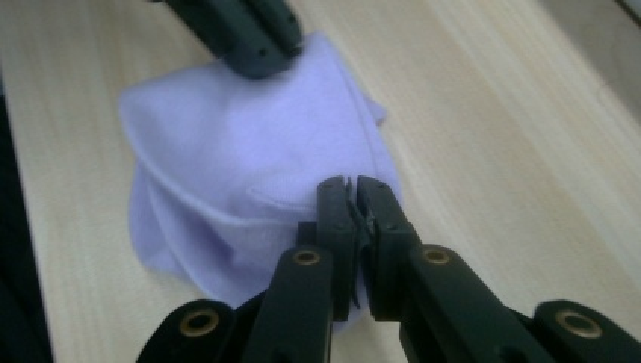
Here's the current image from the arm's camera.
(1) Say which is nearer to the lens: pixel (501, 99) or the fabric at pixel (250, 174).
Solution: The nearer one is the fabric at pixel (250, 174).
